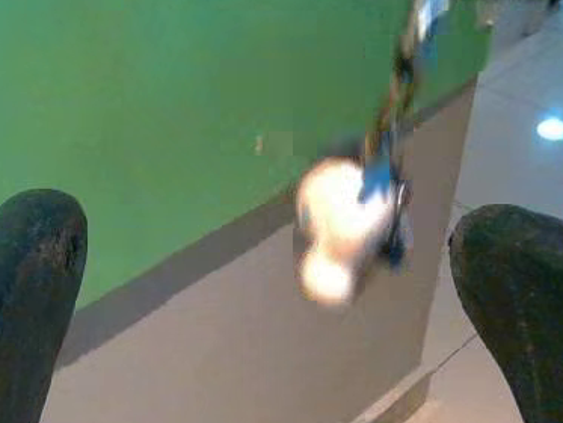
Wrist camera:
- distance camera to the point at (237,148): 47cm
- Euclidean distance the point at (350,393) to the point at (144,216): 54cm
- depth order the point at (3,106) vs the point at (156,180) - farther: The point at (156,180)
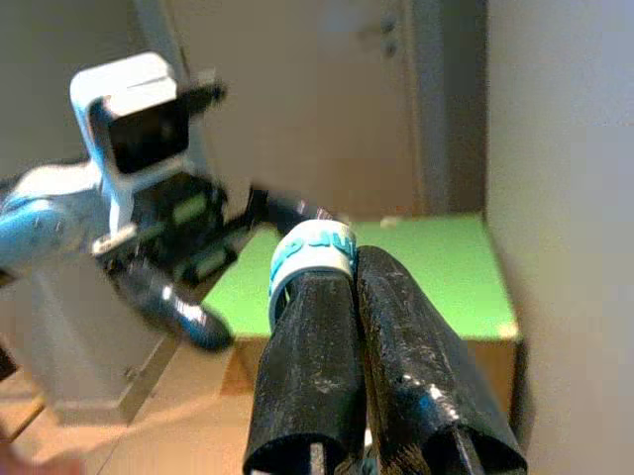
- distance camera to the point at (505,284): 77cm
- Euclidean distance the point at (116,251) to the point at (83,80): 8cm
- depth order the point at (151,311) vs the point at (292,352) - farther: The point at (151,311)
